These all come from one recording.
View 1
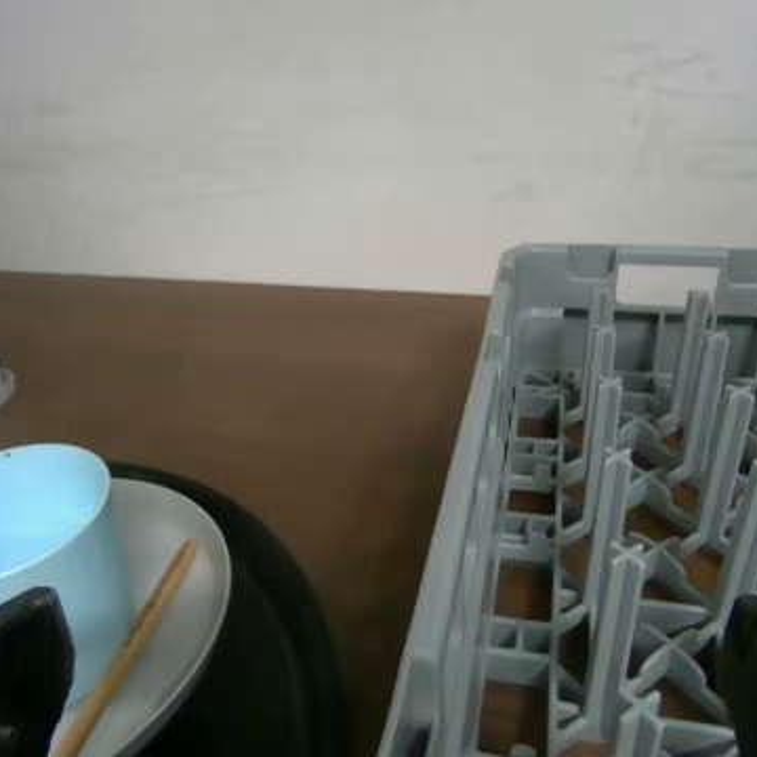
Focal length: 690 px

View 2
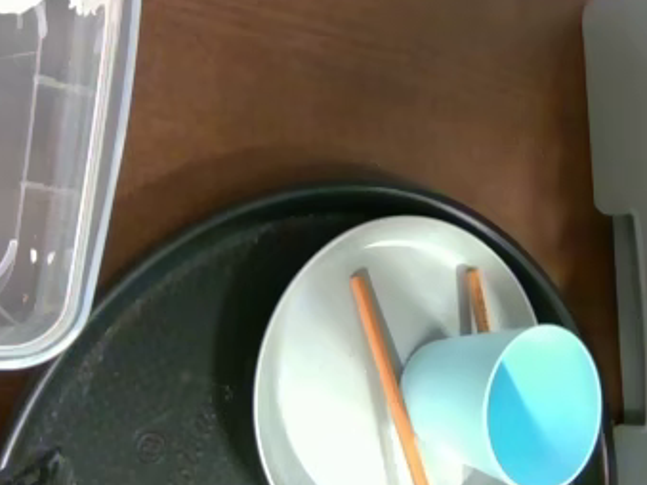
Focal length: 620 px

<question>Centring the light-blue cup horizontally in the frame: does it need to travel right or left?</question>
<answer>Left.</answer>
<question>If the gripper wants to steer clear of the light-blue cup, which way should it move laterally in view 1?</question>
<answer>Right.</answer>
